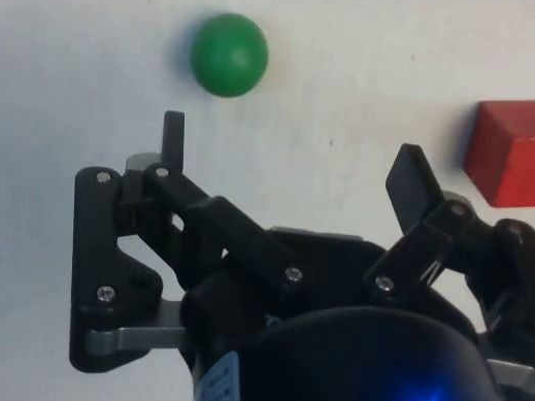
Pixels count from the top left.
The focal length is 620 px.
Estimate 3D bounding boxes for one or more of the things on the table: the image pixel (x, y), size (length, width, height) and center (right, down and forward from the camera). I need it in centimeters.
green ball: [229, 54], [4.0, 3.9, 4.1], [-2.2, -8.4, 35.1] cm

